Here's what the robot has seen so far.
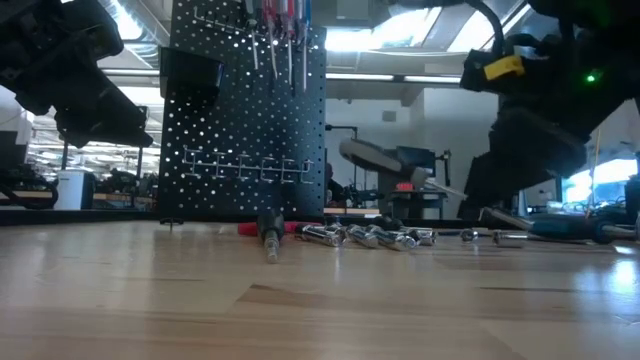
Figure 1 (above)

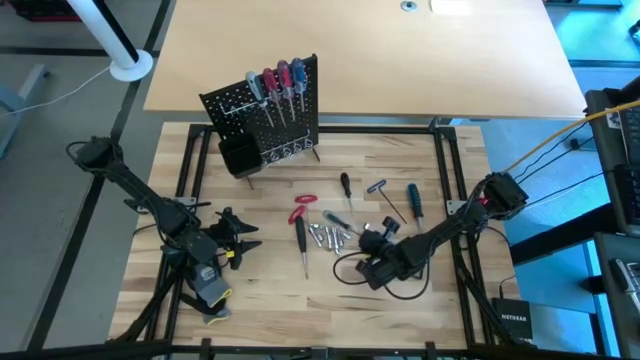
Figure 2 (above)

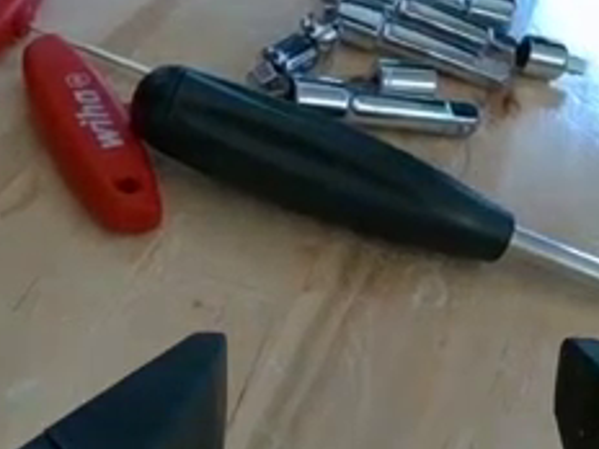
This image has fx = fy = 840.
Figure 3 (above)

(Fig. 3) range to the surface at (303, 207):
25 centimeters
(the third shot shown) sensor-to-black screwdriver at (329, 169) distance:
24 centimeters
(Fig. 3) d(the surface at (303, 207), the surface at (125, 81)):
8 centimeters
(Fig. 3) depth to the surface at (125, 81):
28 centimeters
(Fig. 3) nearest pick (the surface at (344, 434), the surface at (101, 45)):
the surface at (344, 434)
